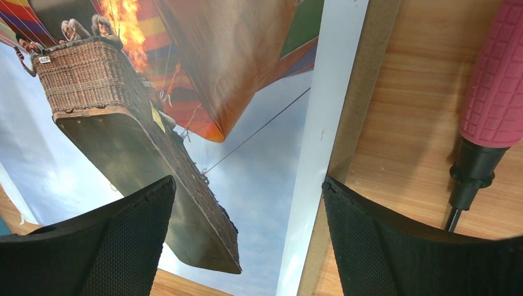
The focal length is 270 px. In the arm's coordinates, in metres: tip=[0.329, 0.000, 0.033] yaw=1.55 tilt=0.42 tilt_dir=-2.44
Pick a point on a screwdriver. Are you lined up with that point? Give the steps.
Screwdriver: at (491, 124)
Where the gripper would land: (256, 165)
Offset right in the image ≈ 0.099 m
Offset up in the image ≈ 0.049 m
Image right, in the arm's axes = (cos(yaw), sin(yaw)) = (cos(1.55), sin(1.55)) = (0.021, 1.000)
Image up, in the arm's axes = (-sin(yaw), cos(yaw)) = (-1.000, 0.021)
Move = offset right × image right + offset up × image up = 0.099 × (0.021, 1.000) + 0.049 × (-1.000, 0.021) = (-0.047, 0.100) m
Goal = tip + move = (0.329, 0.000) + (-0.047, 0.100) = (0.282, 0.100) m
Distance to move = √((-0.047)² + 0.100²) = 0.110 m
Lined up (within 0.02 m)? 0.110 ≥ 0.02, so no
